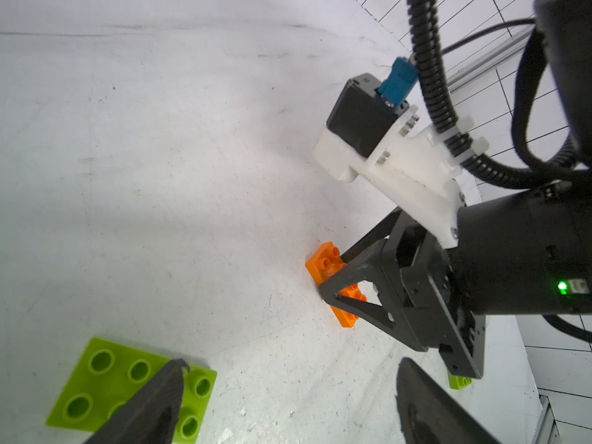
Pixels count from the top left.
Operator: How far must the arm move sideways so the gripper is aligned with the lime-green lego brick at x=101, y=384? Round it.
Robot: left: 7 cm
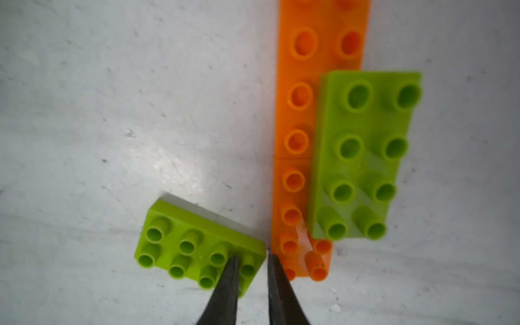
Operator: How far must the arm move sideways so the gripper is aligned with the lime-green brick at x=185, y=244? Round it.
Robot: left: 4 cm
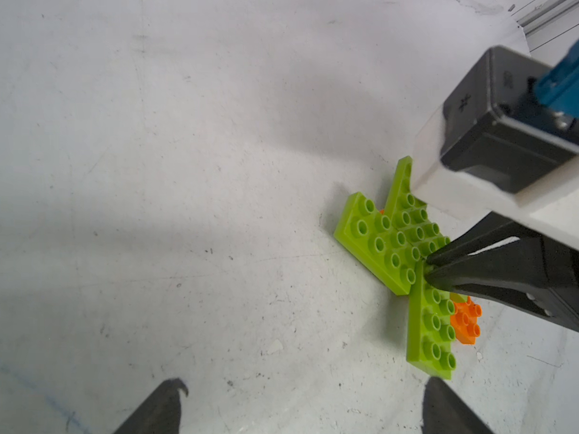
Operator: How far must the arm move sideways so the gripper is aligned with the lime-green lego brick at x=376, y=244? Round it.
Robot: right: 6 cm
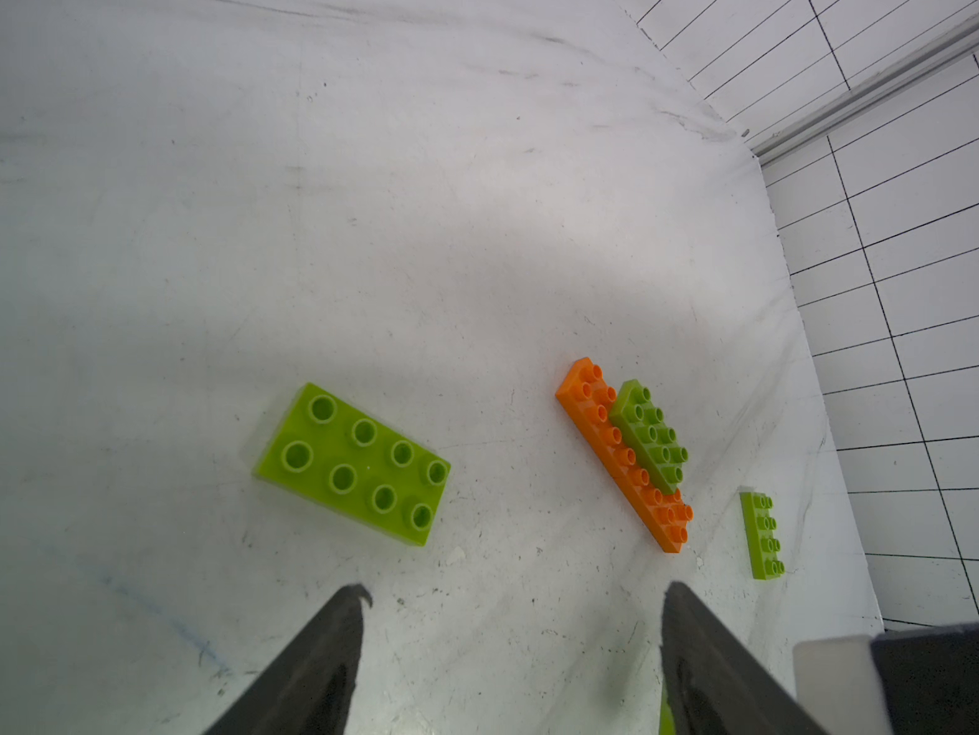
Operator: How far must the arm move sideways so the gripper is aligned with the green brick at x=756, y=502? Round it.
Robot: right: 23 cm
